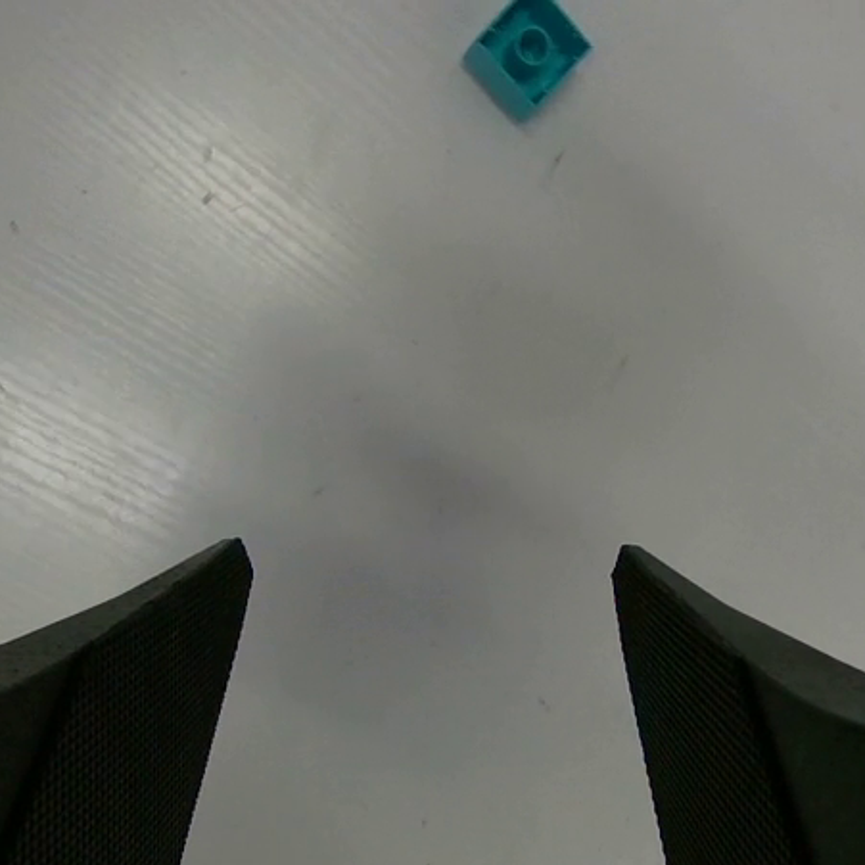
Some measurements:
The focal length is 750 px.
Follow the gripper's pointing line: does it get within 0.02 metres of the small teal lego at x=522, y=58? no
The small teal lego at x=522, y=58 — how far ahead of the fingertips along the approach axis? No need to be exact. 0.19 metres
